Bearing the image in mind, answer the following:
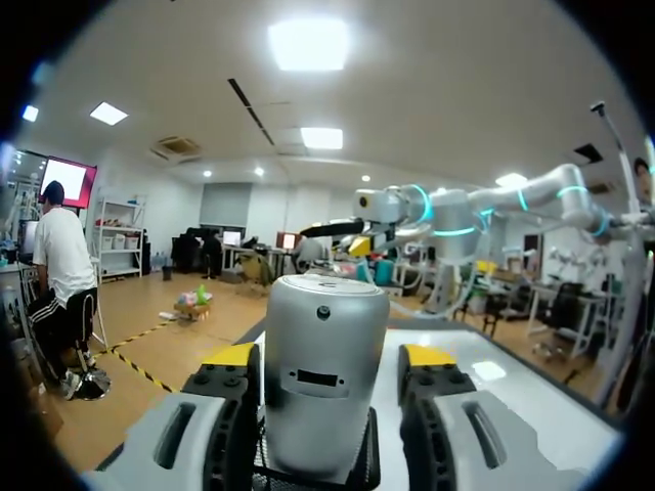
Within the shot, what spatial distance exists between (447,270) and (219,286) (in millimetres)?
3777

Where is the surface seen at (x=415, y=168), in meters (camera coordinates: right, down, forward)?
(1.532, -1.593, 3.634)

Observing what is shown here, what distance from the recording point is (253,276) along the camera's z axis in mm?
3452

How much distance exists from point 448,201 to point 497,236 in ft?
16.183

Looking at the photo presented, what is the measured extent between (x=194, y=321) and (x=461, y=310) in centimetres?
319.4

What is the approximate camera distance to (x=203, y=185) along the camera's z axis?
16.639ft

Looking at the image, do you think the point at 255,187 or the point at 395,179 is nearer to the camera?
the point at 395,179

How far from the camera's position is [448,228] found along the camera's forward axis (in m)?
0.435

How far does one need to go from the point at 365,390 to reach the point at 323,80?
7.881 feet

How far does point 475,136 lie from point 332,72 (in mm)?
1985

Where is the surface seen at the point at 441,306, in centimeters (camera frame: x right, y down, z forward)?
(115.1, 56.3, 205.1)

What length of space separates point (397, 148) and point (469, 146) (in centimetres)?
114.9

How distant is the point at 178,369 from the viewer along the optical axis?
1112 millimetres

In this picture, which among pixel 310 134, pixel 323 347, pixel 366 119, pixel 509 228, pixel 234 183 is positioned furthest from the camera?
pixel 234 183

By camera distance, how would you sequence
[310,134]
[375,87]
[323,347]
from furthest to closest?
[310,134]
[375,87]
[323,347]

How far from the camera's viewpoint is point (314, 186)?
15.918ft

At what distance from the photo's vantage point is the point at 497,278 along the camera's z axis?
11.088 feet

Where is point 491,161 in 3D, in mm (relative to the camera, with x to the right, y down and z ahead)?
(2538, -1478, 2549)

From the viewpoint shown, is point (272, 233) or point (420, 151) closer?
point (420, 151)

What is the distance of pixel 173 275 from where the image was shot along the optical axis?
376.8 cm

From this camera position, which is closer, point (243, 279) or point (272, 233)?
point (243, 279)

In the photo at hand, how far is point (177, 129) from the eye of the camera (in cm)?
231.7

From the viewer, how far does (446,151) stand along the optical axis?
275.9 cm
